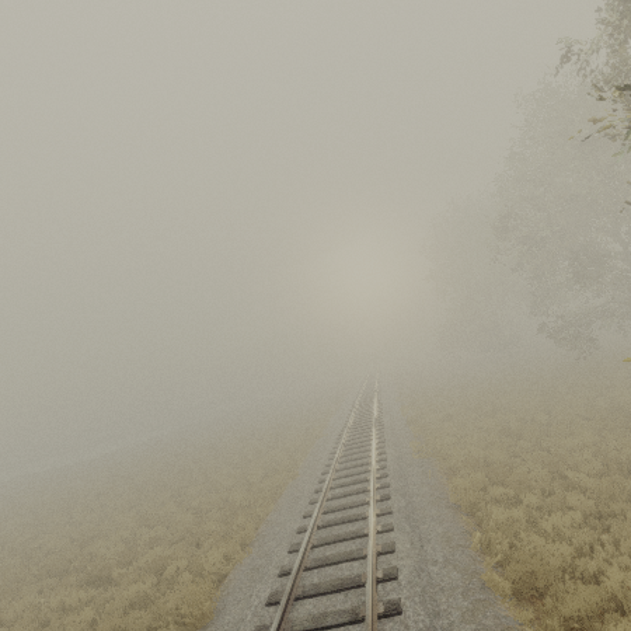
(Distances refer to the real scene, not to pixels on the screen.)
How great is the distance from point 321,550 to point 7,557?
14.4m

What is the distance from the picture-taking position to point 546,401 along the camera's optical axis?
69.2 feet

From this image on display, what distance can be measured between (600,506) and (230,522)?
10.7 m

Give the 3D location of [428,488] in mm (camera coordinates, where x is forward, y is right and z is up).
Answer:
(13219, 3286, -4961)

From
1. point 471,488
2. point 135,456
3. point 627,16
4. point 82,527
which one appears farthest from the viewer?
point 135,456

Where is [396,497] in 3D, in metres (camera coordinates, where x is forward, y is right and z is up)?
(12.72, 2.26, -4.99)

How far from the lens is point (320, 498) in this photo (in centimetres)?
1355

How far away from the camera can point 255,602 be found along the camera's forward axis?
8999 millimetres

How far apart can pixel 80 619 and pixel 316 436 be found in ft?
56.7

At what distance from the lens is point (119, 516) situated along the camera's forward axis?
19555 mm

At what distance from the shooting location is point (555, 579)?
7868 mm

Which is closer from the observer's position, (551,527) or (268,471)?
(551,527)

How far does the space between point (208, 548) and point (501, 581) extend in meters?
8.75

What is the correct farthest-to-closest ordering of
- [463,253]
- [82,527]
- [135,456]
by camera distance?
[463,253] → [135,456] → [82,527]

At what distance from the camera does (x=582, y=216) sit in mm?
27582

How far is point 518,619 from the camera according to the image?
6963mm

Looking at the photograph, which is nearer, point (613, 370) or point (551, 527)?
point (551, 527)

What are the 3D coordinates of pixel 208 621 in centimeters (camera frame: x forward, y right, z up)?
(907, -204, -585)
